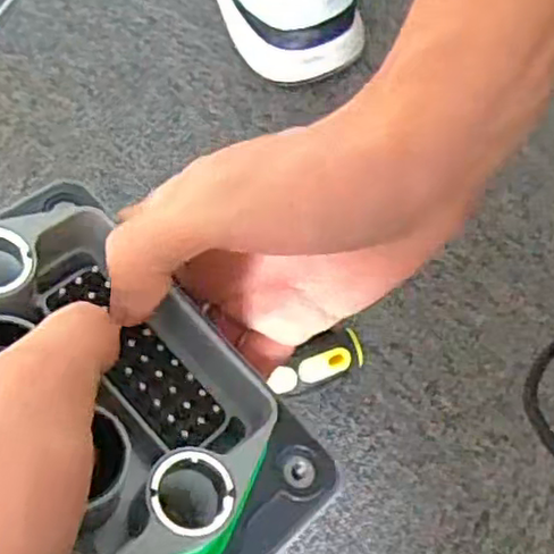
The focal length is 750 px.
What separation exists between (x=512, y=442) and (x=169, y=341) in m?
0.262

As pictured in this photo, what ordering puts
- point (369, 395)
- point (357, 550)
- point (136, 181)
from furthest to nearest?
point (136, 181) → point (369, 395) → point (357, 550)

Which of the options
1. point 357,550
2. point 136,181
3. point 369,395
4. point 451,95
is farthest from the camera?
point 136,181

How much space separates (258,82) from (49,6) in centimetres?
16.4

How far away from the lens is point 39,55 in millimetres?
526

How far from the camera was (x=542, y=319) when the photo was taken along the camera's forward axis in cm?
46.9

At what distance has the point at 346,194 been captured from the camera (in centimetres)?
21.1

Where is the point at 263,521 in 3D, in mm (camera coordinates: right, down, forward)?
(-4, 80, 242)

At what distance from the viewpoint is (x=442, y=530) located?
408 millimetres

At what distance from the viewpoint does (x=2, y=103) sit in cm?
50.7

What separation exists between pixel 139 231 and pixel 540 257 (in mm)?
346

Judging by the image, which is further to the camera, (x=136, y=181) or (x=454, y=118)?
(x=136, y=181)

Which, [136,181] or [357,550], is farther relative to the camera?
[136,181]

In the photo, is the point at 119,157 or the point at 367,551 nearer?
the point at 367,551

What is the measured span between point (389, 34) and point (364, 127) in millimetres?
405

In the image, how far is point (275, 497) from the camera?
0.808 ft

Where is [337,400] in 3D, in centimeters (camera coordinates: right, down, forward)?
(3.5, 7.2, 43.5)

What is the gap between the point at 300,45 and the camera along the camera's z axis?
514mm

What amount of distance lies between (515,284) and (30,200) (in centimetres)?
32.1

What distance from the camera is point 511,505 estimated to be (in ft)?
1.365

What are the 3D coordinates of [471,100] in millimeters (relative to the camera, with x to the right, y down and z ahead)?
(54, -49, 211)

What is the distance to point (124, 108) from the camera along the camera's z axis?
513mm

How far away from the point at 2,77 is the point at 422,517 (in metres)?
0.397
